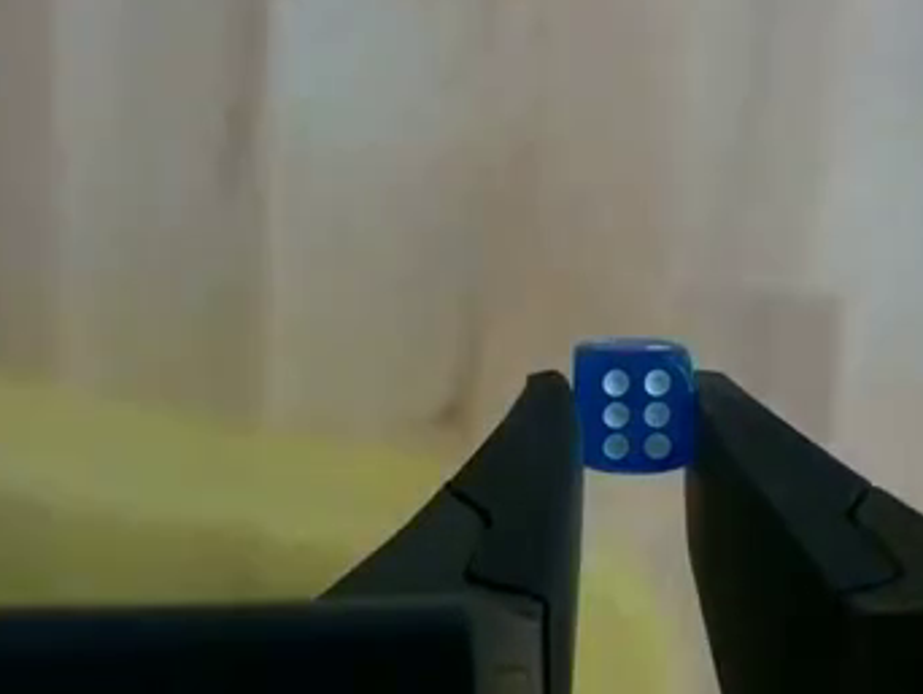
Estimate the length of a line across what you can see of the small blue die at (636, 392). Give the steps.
Actual span ≈ 1.6 cm
Edges: (636, 338), (636, 471)
Apparent span = 471 − 338 = 133 px
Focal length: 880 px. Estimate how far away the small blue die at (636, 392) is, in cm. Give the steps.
Depth = focal length × actual span / apparent span = 880 × 1.6 / 133 = 10.6 cm
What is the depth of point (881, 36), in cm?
20.8
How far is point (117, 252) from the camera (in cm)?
19.0
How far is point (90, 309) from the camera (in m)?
0.190
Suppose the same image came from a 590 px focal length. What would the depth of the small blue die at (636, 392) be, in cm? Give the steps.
Depth = focal length × actual span / apparent span = 590 × 1.6 / 133 = 7.1 cm
